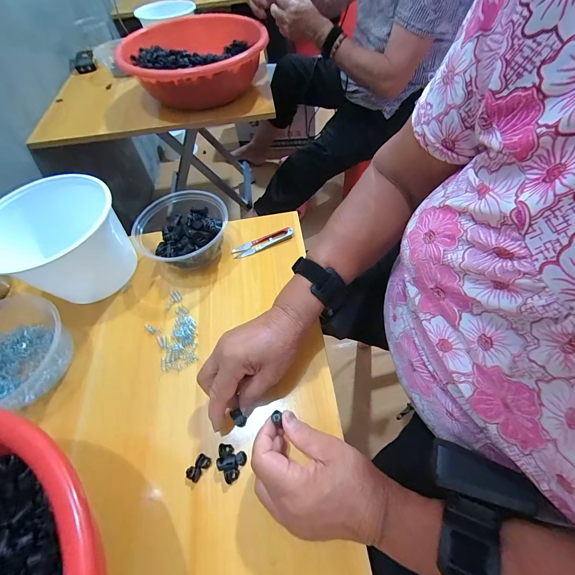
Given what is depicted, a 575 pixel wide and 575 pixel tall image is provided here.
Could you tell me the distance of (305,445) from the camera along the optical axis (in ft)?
0.893

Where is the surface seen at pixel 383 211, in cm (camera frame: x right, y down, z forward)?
(10.7, -8.4, 31.7)

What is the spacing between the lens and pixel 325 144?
2.833ft

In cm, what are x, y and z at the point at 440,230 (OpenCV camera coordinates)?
(11.9, -4.4, 22.0)

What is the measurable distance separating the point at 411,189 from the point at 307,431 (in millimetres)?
265

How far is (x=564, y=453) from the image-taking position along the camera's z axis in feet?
0.547

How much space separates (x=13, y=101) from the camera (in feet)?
2.696

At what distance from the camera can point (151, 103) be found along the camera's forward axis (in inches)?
28.32

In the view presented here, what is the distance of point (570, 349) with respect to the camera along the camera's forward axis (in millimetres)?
155

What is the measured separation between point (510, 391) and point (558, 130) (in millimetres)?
164

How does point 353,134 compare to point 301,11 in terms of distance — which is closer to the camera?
point 301,11

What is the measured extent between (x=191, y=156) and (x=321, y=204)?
0.514m

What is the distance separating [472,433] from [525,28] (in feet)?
0.962

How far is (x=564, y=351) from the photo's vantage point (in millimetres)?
159

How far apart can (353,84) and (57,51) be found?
804mm

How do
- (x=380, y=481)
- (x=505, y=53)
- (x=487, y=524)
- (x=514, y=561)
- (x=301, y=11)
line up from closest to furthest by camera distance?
(x=505, y=53) < (x=514, y=561) < (x=487, y=524) < (x=380, y=481) < (x=301, y=11)

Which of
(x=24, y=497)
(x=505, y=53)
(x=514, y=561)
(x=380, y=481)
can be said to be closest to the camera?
(x=505, y=53)

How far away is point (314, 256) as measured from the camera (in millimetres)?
334

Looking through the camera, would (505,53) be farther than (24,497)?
No

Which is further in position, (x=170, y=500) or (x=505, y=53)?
(x=170, y=500)

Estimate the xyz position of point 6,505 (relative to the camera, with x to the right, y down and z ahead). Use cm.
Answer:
(-26.1, 20.3, 28.2)

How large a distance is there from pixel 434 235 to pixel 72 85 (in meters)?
1.013

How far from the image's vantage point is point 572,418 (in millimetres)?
160
